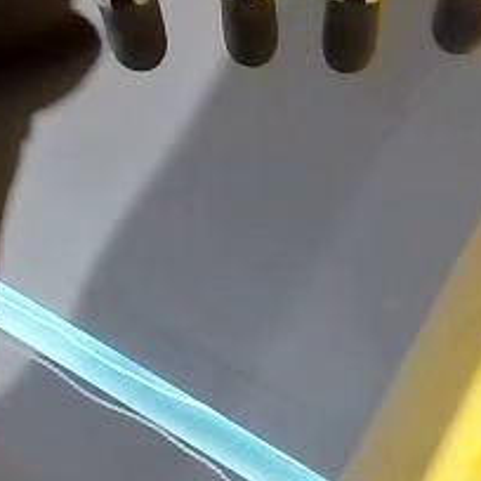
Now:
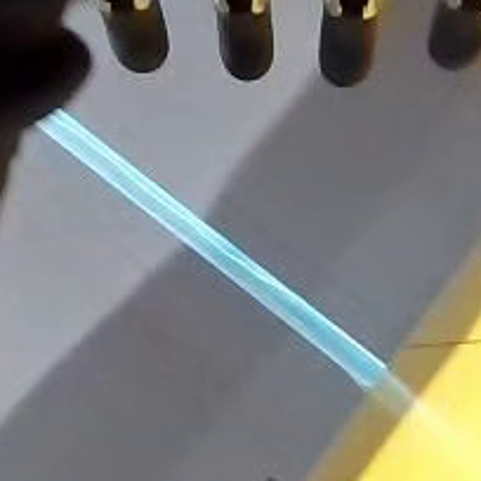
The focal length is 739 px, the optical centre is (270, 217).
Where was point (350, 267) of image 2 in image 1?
[268, 357]
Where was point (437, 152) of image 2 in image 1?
[363, 192]
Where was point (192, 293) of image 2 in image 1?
[62, 421]
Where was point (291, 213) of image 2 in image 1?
[184, 296]
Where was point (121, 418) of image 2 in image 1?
out of view
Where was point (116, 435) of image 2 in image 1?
out of view
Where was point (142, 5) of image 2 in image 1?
on the gripper
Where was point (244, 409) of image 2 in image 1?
out of view
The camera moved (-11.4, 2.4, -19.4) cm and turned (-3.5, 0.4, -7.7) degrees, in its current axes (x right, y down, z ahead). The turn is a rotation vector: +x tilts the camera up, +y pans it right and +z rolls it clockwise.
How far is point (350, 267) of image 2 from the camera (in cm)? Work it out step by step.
Same point in image 1: (268, 357)
Lens distortion: small
Corrected for the turn = (268, 357) rotated by (3.5, -0.4, 7.7) degrees = (247, 309)
Parallax in x = 247 - 350 = -103 px
Pixels from centre = 247 - 270 = -23 px
Depth = (focal length · move right - pixels from centre · move ahead) / parallax = (739 · (-11.4) - (-23) · (-19.4)) / (-103) = (-8424.6 - 446.2) / (-103) = -8870.8 / (-103) = 86.1 cm
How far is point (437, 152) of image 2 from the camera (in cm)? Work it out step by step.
Same point in image 1: (363, 192)
Lens distortion: small
Corrected for the turn = (363, 192) rotated by (3.5, -0.4, 7.7) degrees = (364, 159)
Parallax in x = 364 - 437 = -73 px
Pixels from centre = 364 - 270 = 94 px
Depth = (focal length · move right - pixels from centre · move ahead) / parallax = (739 · (-11.4) - 94 · (-19.4)) / (-73) = (-8424.6 - (-1823.6)) / (-73) = -6601 / (-73) = 90.4 cm
